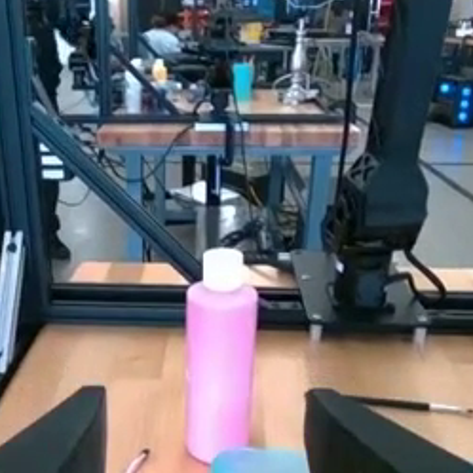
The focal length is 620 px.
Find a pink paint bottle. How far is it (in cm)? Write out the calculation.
Position in the image: (223, 301)
Edge pixels: (187, 356), (253, 356)
Span in the image = 253 - 187 = 66 px
Real span ≈ 4.7 cm
Depth = focal length * real span / span in the image = 620 * 4.7 / 66 = 44.2 cm
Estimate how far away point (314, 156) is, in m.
1.846
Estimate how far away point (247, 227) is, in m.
2.847
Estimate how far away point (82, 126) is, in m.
1.908
